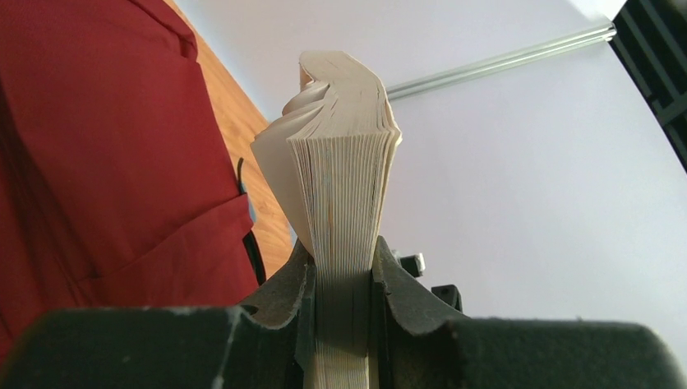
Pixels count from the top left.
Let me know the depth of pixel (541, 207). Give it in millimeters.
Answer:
824
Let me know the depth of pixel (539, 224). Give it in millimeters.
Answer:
814
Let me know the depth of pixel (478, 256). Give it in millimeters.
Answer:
819
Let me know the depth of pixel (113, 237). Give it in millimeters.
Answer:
189
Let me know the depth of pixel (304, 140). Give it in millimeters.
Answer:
95
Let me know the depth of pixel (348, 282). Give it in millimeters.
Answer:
107
